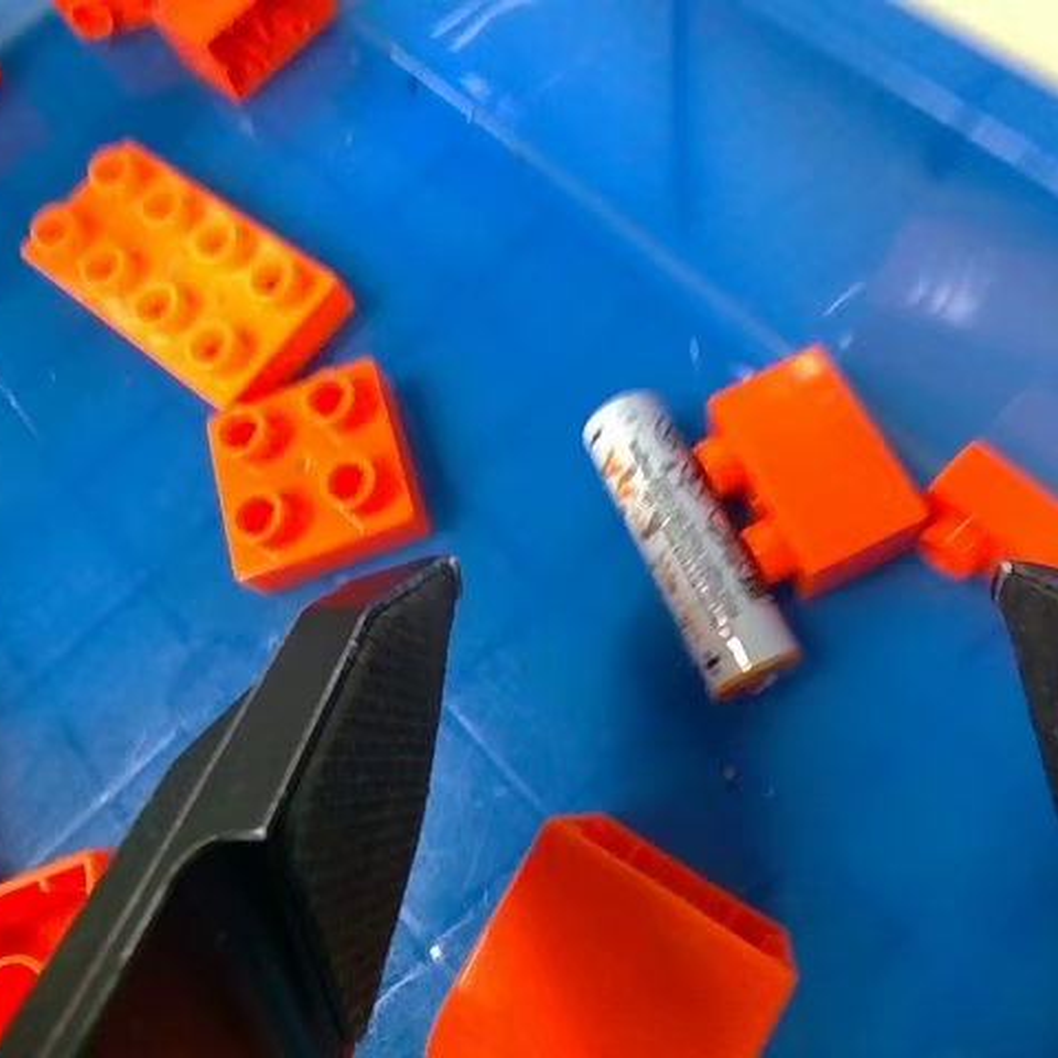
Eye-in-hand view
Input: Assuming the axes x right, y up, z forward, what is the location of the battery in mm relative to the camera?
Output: (20, -15, 115)
